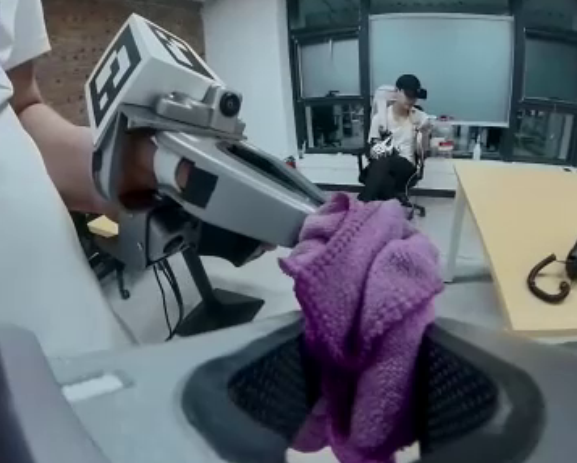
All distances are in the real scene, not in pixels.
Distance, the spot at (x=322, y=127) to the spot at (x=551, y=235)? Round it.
113 inches
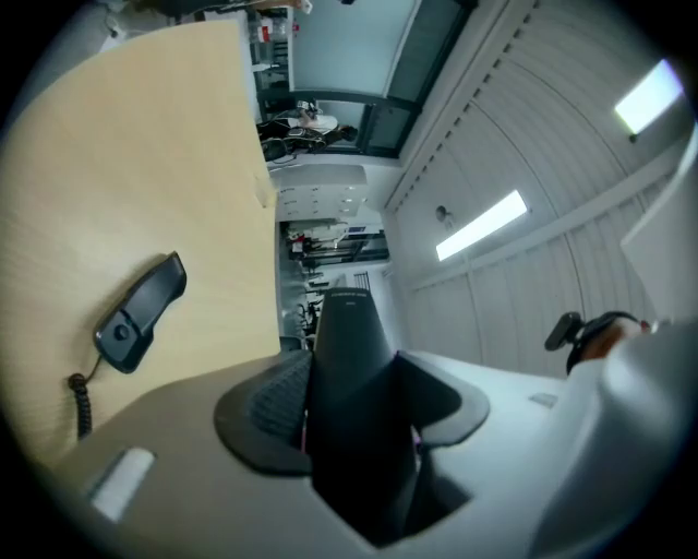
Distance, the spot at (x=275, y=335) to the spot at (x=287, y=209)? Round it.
87 inches
